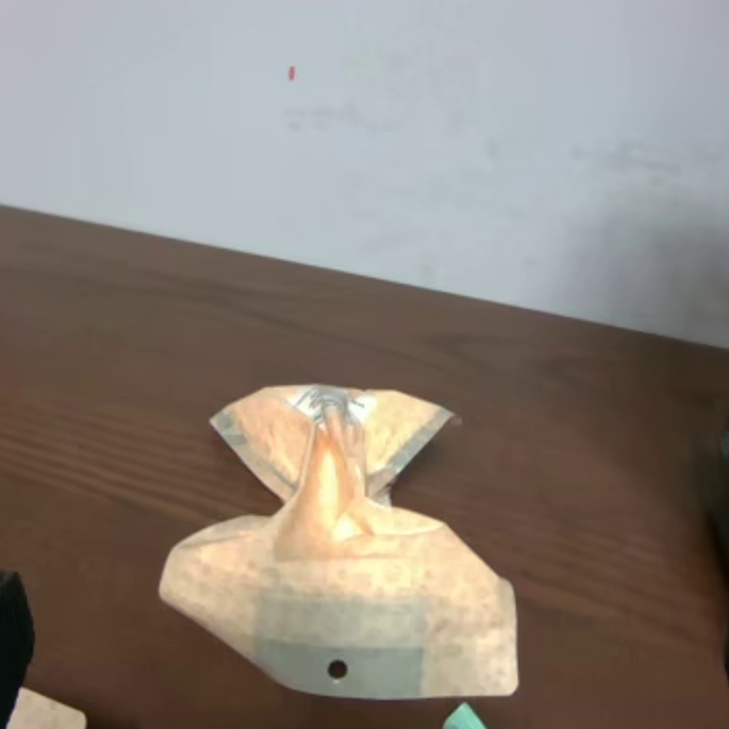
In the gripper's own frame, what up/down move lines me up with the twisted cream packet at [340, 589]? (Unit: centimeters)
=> 11.8 cm down.
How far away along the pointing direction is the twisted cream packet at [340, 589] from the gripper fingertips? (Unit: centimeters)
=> 12.7 cm.
